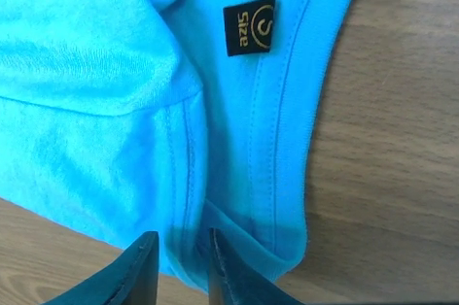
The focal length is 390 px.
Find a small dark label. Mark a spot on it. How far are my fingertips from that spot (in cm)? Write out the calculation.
Where the fingertips would meet: at (181, 239), depth ≈ 14.9 cm
Small dark label: at (248, 21), depth ≈ 12.8 cm
Forward = object depth - fingertip depth = 12.8 - 14.9 = -2.1 cm
Right of the fingertips ≈ 2.3 cm
Down from the fingertips ≈ -7.5 cm
Total distance = sqrt(forward^2 + right^2 + down^2) = sqrt((-2.1)^2 + 2.3^2 + (-7.5)^2) = 8.1 cm
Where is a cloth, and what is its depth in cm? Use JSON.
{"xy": [69, 82], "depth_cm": 15.5}
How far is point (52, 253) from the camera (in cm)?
20.8
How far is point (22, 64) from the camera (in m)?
0.159
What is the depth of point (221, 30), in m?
0.137
